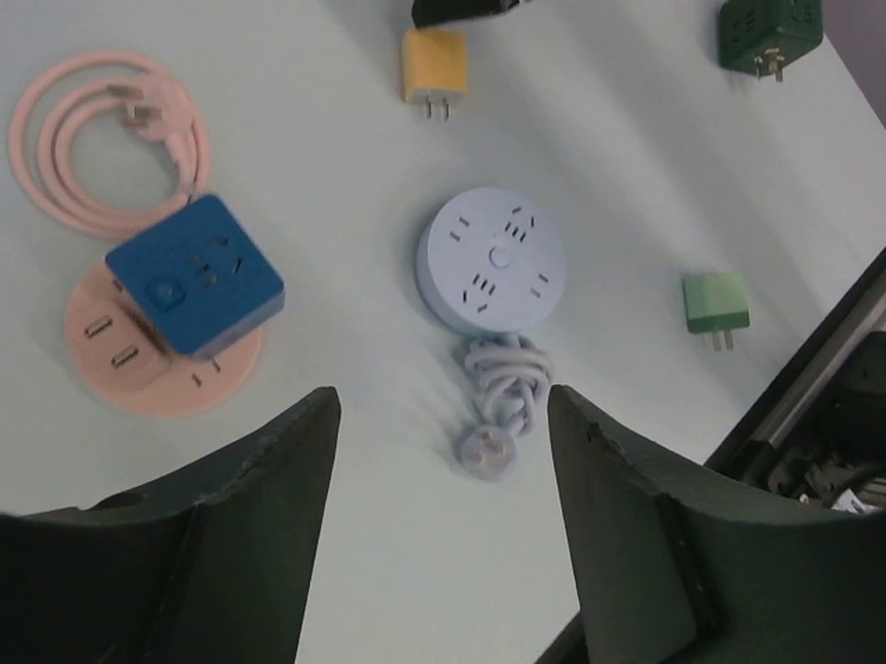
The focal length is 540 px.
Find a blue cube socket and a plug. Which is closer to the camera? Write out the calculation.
Blue cube socket: at (195, 273), depth: about 24.9 cm
Plug: at (435, 54), depth: about 36.0 cm
Depths: 24.9 < 36.0
Answer: blue cube socket
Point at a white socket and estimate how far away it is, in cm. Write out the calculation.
Position in the image: (490, 263)
Opposite edges: (491, 187), (491, 335)
Apparent size = 335 - 187 = 148 px
True size: about 10.1 cm
Depth = focal length * true size / apparent size = 540 * 10.1 / 148 = 36.9 cm
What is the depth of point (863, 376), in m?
0.47
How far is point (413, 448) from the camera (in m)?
0.36
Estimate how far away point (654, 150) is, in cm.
43.8
